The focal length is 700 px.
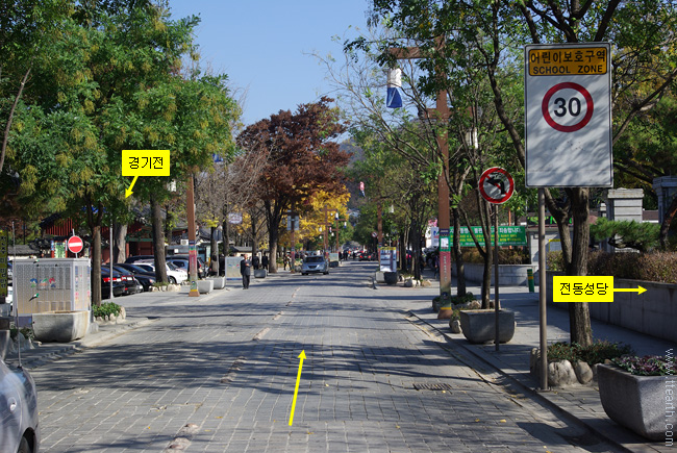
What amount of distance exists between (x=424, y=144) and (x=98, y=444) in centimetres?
2025

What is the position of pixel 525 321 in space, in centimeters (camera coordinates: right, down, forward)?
(501, 254, 1886)

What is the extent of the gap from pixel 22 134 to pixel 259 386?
29.9 ft

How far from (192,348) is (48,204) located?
5928mm

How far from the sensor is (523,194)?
15.7 metres

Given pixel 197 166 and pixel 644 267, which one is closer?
pixel 644 267

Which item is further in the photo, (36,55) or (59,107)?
(59,107)

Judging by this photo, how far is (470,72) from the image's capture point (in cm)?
1338

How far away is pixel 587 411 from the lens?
812cm

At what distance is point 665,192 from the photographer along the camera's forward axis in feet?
78.3

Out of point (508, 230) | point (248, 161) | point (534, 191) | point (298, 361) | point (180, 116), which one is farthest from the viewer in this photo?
point (248, 161)

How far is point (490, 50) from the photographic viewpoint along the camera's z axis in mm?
15742

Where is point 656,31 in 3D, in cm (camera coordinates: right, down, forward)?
(538, -329, 1188)

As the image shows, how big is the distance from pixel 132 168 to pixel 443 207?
359 inches

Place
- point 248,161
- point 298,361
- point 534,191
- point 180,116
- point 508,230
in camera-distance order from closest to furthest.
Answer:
point 298,361 → point 534,191 → point 180,116 → point 508,230 → point 248,161

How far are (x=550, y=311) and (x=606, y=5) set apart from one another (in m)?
11.2

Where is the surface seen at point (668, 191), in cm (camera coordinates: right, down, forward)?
(1115, -120, 2378)

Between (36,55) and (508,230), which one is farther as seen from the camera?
(508,230)

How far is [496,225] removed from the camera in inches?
539

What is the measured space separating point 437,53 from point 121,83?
9399mm

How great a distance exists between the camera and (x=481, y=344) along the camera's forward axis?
14703 mm

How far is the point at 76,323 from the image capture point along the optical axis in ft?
52.8

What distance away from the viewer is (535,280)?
36.3 m
